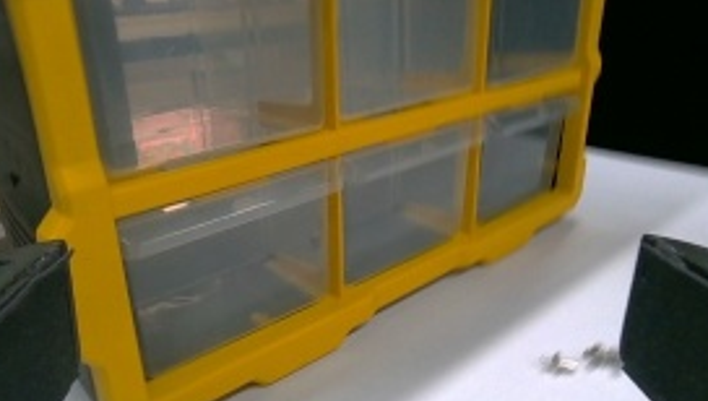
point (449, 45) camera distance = 332 mm.
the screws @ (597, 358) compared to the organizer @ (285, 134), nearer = The organizer.
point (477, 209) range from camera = 400 mm.
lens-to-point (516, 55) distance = 382 mm.
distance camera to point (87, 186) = 189 mm.
